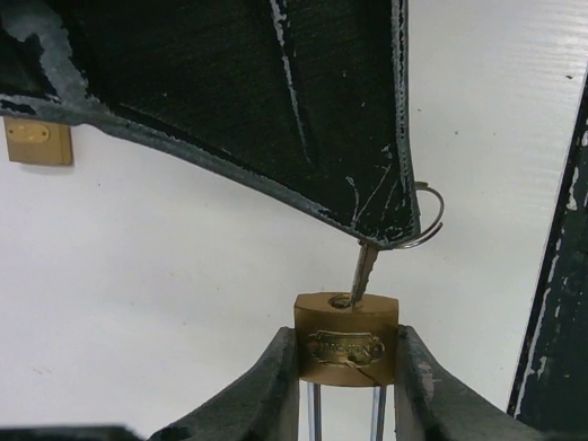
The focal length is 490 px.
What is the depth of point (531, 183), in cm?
29.0
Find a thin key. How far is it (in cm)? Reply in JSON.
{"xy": [370, 252], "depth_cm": 13.6}
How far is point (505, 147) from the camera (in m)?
0.290
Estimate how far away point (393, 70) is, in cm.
10.1
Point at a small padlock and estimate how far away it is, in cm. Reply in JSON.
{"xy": [347, 336], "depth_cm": 13.6}
